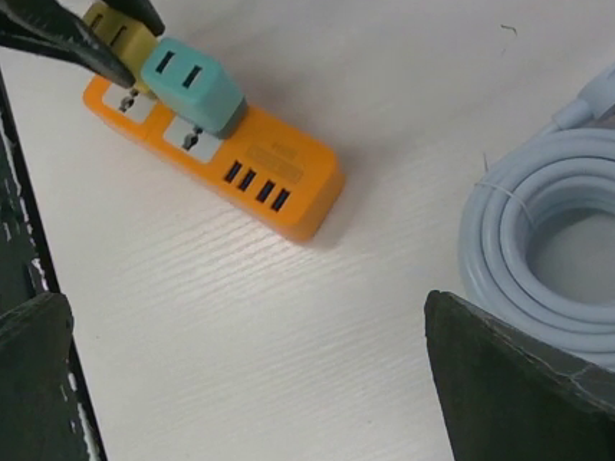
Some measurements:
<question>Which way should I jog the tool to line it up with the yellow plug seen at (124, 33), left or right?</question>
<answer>Left</answer>
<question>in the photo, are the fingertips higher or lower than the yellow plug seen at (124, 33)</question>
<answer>Lower</answer>
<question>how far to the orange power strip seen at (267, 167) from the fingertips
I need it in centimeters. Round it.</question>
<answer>Roughly 18 cm</answer>
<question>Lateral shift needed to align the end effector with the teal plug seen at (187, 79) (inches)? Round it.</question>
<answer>1 in left</answer>
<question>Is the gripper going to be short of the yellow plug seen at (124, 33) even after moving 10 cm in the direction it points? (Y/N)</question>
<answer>Y</answer>
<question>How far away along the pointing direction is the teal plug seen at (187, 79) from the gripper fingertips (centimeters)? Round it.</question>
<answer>Roughly 16 cm</answer>
